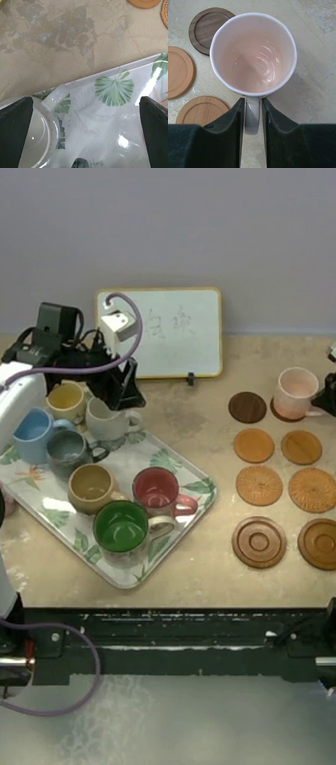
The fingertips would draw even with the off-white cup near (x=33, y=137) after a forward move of 9 mm.
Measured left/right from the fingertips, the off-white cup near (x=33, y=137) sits 62 mm left.
